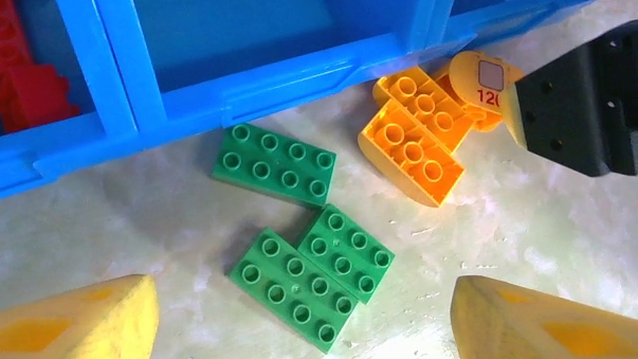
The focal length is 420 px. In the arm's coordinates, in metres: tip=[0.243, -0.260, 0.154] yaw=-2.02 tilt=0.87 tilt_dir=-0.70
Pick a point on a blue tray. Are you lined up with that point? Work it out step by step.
Blue tray: at (279, 89)
Spot straight below the gripper: (234, 275)
Gap right in the picture: about 0.012 m
Gap up in the picture: about 0.088 m
Picture right, in the arm's axes = (cos(yaw), sin(yaw)) = (cos(-2.02), sin(-2.02)) = (-0.434, -0.901)
Picture up, in the arm's axes = (-sin(yaw), cos(yaw)) = (0.901, -0.434)
Move = gap right * picture right + gap up * picture up = 0.012 * (-0.434, -0.901) + 0.088 * (0.901, -0.434) = (0.074, -0.049) m
New position = tip + move = (0.243, -0.260) + (0.074, -0.049) = (0.317, -0.309) m
Distance to move = sqrt(0.074^2 + (-0.049)^2) = 0.089 m
Lined up (within 0.02 m)? 0.089 >= 0.02, so no
